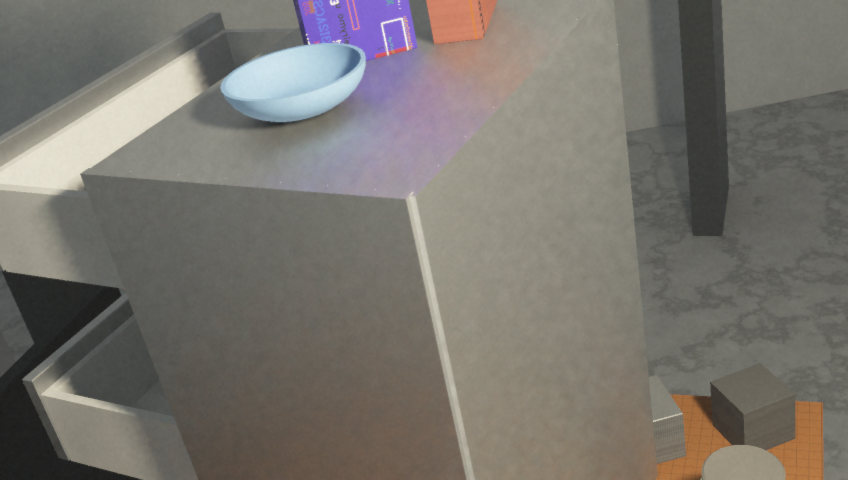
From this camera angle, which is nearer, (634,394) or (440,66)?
(440,66)

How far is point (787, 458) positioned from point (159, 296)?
2.149 feet

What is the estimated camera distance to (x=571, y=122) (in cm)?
73.5

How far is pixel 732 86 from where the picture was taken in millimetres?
3376

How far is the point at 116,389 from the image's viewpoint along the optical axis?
3.007 ft

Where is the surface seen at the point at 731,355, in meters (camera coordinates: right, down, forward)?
(0.696, 0.261, 2.336)

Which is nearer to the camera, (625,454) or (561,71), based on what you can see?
(561,71)

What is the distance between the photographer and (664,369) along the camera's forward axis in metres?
2.337

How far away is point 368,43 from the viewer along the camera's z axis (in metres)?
0.736

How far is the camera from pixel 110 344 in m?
0.905

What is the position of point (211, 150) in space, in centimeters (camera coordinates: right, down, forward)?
(-13.4, -5.6, 65.0)

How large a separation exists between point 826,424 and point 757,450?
1.323 meters

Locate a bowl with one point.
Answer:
[295, 79]

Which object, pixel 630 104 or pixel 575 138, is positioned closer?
pixel 575 138

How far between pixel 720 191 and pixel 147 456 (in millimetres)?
2147

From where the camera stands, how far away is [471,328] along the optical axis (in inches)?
24.34

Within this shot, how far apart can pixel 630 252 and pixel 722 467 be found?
0.201m

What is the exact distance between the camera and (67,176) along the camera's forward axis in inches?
31.96
